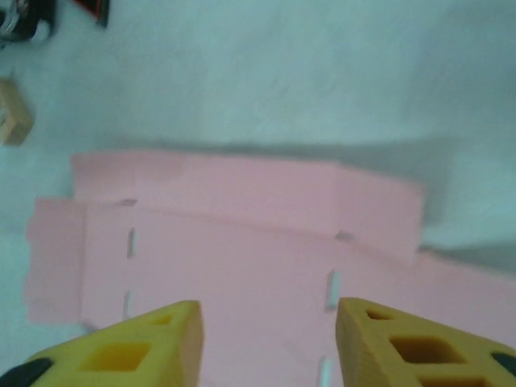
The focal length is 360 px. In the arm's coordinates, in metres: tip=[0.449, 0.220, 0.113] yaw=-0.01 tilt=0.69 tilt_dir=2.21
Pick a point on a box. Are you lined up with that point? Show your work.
Box: at (7, 112)
Going straight down, the gripper lands at: (356, 265)
Gap right in the picture ≈ -0.293 m
Gap up in the picture ≈ 0.114 m
Picture right, in the arm's axes = (cos(yaw), sin(yaw)) = (cos(-0.01), sin(-0.01)) = (1.000, -0.010)
Picture up, in the arm's axes = (-sin(yaw), cos(yaw)) = (0.010, 1.000)
Move = gap right × picture right + gap up × picture up = -0.293 × (1.000, -0.010) + 0.114 × (0.010, 1.000) = (-0.292, 0.117) m
Goal = tip + move = (0.449, 0.220) + (-0.292, 0.117) = (0.157, 0.337) m
Length of the move = √((-0.292)² + 0.117²) = 0.315 m
Lined up (within 0.02 m)? 0.315 ≥ 0.02, so no
